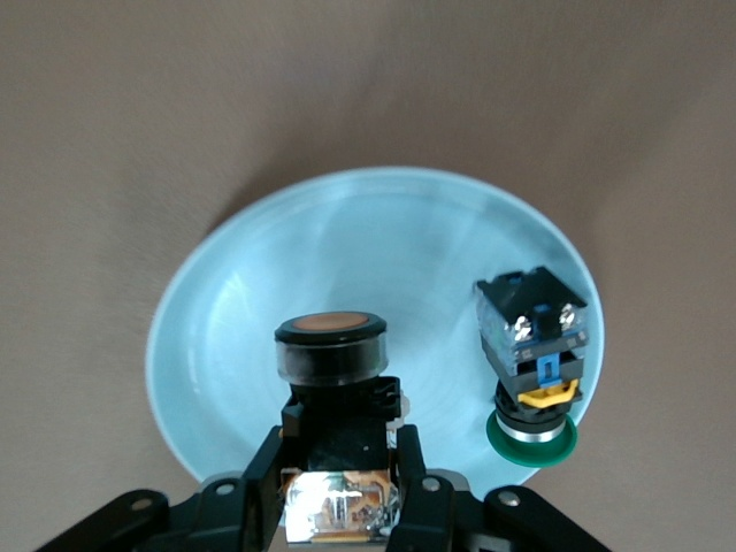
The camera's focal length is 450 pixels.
Q1. delta depth the blue plate at 230,311 vs the spot at 305,430?
A1. 1.7 in.

Q2. nearer the camera? the spot at 276,504 or the green switch at 533,368
A2. The spot at 276,504.

Q3. Is the distance from the camera to the orange switch at 331,345 greater than the distance to the spot at 699,522? Reply YES or NO.
A3. NO.

Q4. Tell me the distance between the camera and the spot at 413,204.
A4. 6.4 in.

Q5. What distance separates the spot at 637,184 from the camera?
A5. 6.8 in.

Q6. If you measured from the camera, would the spot at 278,298 or the spot at 238,217 be closer?
A6. The spot at 238,217.

Q7. If you stretched a string from the orange switch at 331,345 straight to the blue plate at 230,311, how long would it be?
A7. 2.5 in.

